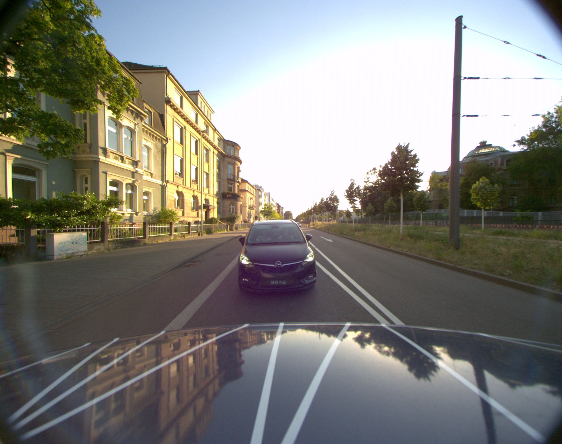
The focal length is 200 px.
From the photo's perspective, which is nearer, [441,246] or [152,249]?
[441,246]

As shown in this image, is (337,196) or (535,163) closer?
(337,196)

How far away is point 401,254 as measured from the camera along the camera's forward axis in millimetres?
8264

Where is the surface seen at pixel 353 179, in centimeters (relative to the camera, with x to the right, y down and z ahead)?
(795, -503, 2203)

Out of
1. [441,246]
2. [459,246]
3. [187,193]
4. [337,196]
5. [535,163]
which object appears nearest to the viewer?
[459,246]

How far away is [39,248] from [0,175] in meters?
4.86

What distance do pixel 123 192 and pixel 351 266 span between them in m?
14.9

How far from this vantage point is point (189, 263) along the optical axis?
27.1 feet

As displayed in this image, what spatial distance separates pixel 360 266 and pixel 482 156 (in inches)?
3459

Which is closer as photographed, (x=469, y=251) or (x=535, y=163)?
(x=469, y=251)

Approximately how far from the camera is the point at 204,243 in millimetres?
14367

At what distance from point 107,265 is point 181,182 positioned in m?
17.1

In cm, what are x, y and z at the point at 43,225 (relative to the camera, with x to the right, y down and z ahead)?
(-833, 3, 689)

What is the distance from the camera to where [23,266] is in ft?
21.7

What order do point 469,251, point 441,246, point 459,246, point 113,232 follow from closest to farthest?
point 469,251
point 459,246
point 441,246
point 113,232

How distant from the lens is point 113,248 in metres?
9.78

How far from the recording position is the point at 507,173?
5627 centimetres

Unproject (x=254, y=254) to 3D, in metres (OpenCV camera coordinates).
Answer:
(-0.63, 0.69, 4.48)

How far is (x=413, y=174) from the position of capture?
37.1 feet

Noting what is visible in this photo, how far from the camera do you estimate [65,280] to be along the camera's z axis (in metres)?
5.54

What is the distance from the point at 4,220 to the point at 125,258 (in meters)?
3.50

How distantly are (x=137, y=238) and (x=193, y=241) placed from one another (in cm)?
356

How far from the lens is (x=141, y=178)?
48.6 ft
